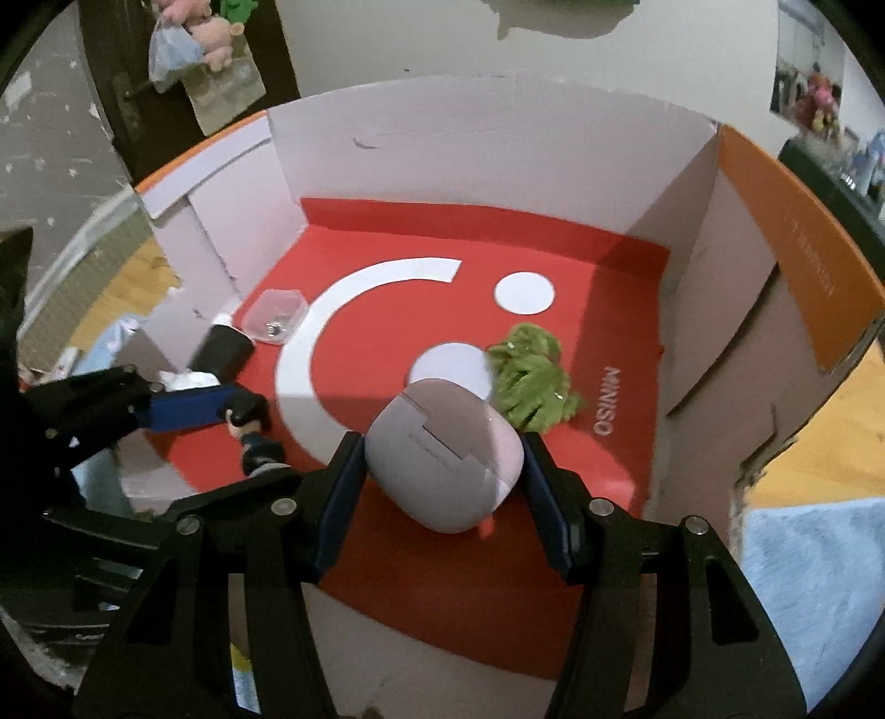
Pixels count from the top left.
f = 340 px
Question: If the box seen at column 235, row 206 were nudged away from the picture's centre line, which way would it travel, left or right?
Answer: left

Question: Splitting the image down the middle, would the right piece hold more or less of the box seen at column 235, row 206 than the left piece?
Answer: less

